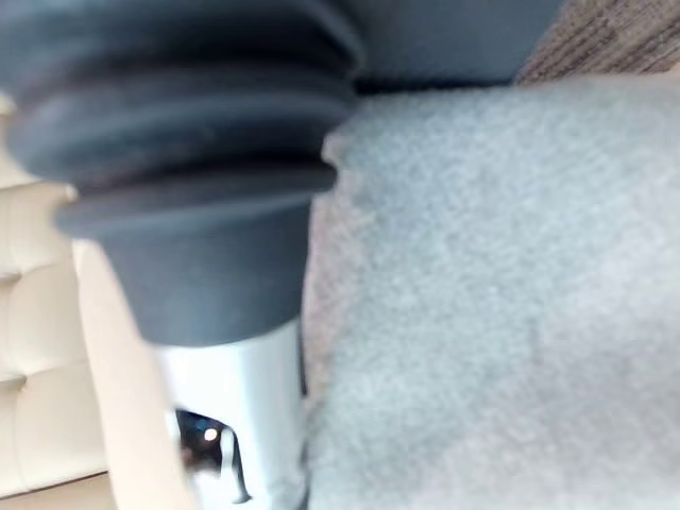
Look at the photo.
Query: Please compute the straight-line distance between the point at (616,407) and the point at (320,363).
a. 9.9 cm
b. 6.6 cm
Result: a.
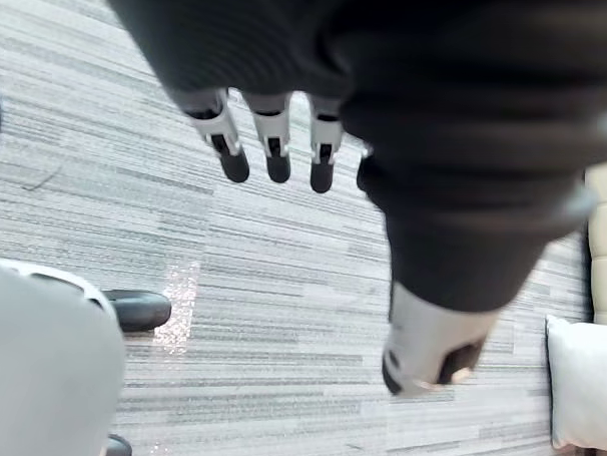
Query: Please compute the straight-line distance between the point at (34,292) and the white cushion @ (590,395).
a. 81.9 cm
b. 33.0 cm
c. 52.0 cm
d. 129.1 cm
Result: d.
